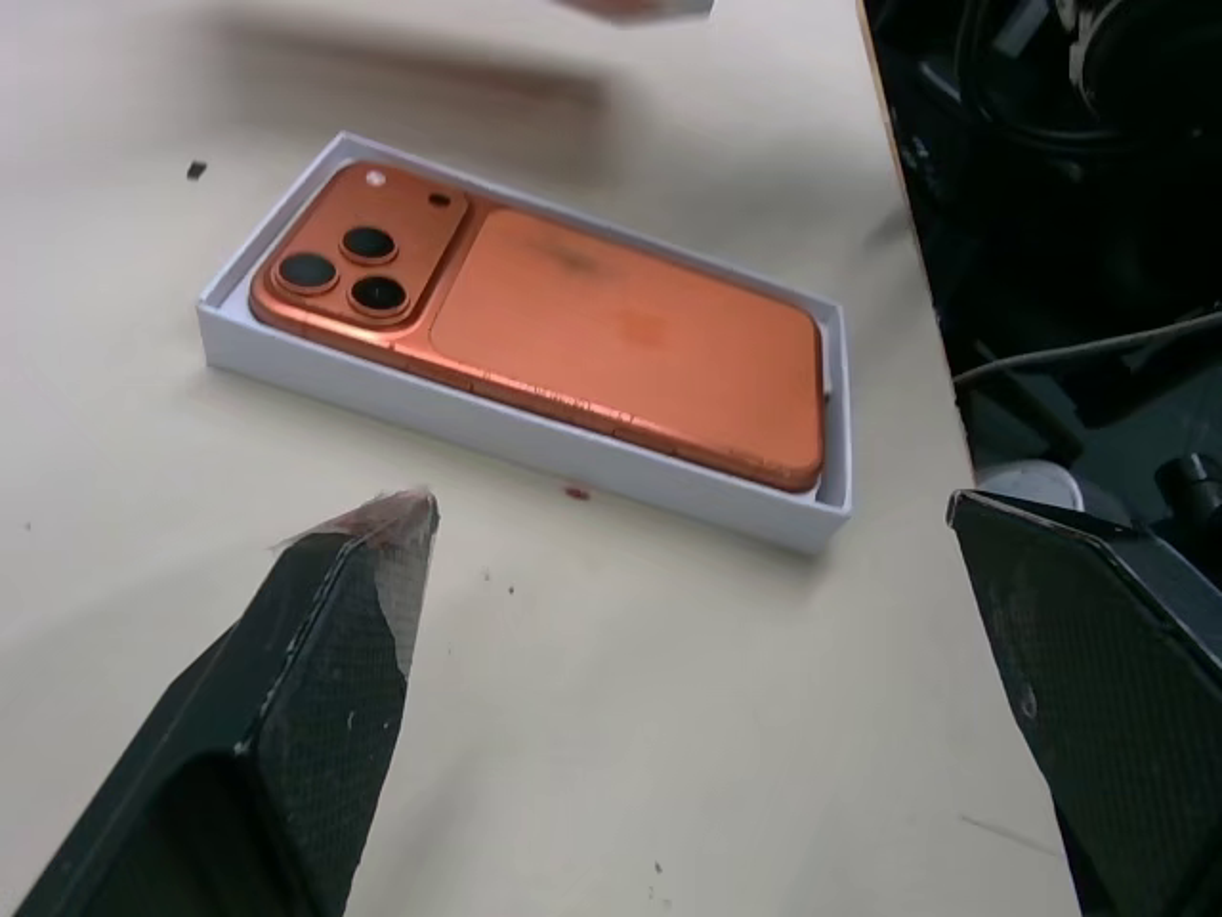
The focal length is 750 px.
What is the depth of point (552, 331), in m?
0.21
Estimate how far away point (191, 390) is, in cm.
19.3
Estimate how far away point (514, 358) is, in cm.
20.2
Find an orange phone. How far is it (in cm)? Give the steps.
Pixel: (417, 276)
Edge pixels: (286, 233), (821, 404)
Size in the image = sqrt((821 - 286)**2 + (404 - 233)**2) = 562 px
Real size ~ 16.1 cm
Depth = focal length * real size / size in the image = 750 * 16.1 / 562 = 21.5 cm
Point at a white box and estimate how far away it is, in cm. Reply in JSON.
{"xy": [243, 344], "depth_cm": 19.3}
